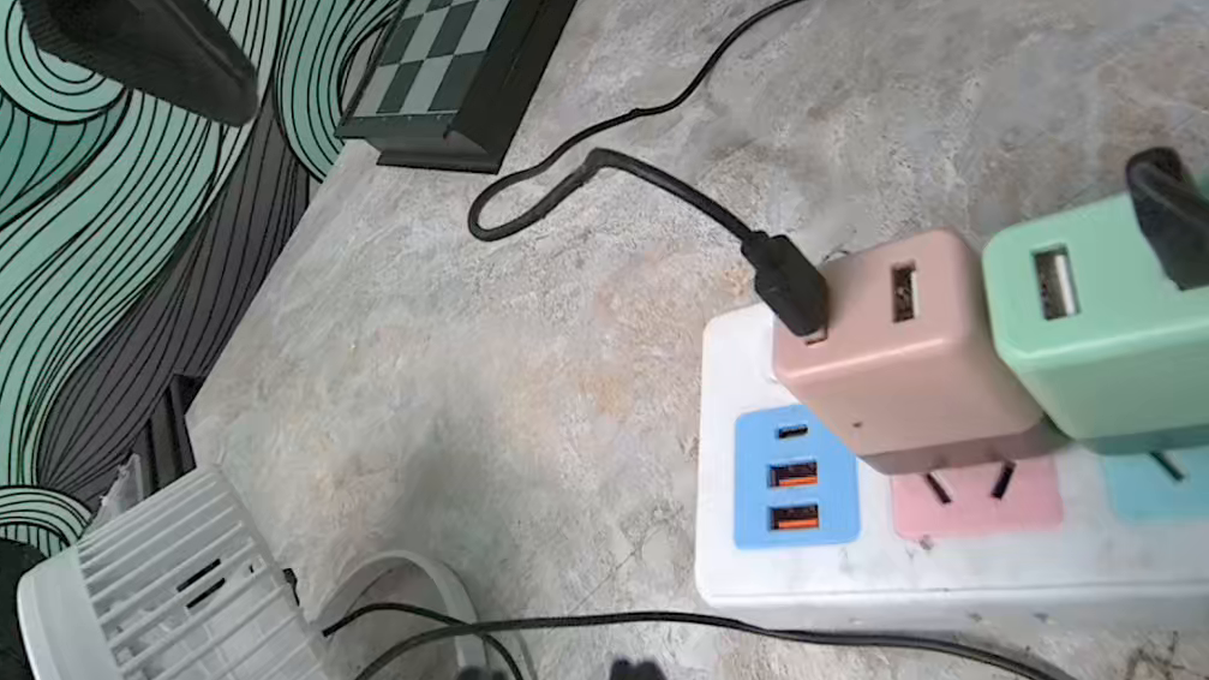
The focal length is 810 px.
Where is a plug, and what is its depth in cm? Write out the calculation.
Location: (899, 379)
Edge pixels: (817, 414), (990, 333)
Size in pixels = √((990 - 817)² + (414 - 333)²) = 191 px
True size ≈ 3.7 cm
Distance from the camera = focal length · true size / size in pixels = 810 · 3.7 / 191 = 15.7 cm
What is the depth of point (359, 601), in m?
0.356
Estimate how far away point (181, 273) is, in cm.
67.4
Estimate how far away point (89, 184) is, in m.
0.623
